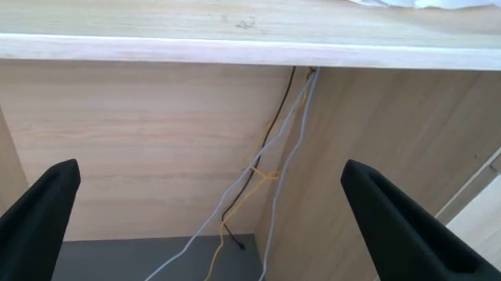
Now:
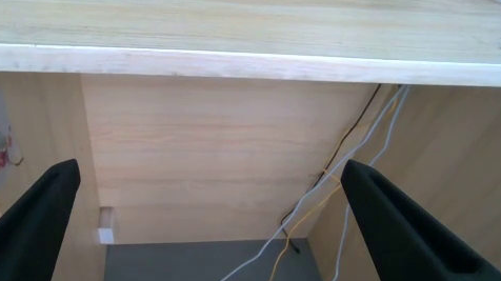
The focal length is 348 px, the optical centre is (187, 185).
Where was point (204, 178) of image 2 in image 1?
[134, 173]
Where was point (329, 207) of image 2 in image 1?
[268, 202]
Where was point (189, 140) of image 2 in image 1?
[110, 134]
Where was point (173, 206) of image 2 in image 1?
[109, 201]
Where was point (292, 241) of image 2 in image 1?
[234, 237]
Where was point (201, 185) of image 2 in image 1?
[132, 180]
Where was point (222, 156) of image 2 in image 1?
[147, 150]
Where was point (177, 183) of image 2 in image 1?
[107, 178]
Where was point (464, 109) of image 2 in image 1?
[356, 100]
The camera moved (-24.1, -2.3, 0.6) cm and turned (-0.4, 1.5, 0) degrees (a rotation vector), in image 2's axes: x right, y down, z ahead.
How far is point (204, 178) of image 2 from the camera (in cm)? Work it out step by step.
In image 1: (134, 173)
Lens distortion: small
With the camera's turn undone = (134, 173) rotated by (0.4, -1.5, 0) degrees = (125, 171)
Disparity in x = 125 − 204 = -79 px
Pixels from centre = 125 − 187 = -62 px
Depth = (focal length × move right − pixels from centre × move ahead) ÷ disparity = (348 × (-24.1) − (-62) × 0.6) ÷ (-79) = (-8386.8 − (-37.2)) ÷ (-79) = -8349.6 ÷ (-79) = 105.7 cm
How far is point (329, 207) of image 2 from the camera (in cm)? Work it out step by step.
In image 1: (268, 202)
Lens distortion: small
With the camera's turn undone = (268, 202) rotated by (0.4, -1.5, 0) degrees = (258, 199)
Disparity in x = 258 − 329 = -71 px
Pixels from centre = 258 − 187 = 71 px
Depth = (focal length × move right − pixels from centre × move ahead) ÷ disparity = (348 × (-24.1) − 71 × 0.6) ÷ (-71) = (-8386.8 − 42.6) ÷ (-71) = -8429.4 ÷ (-71) = 118.7 cm
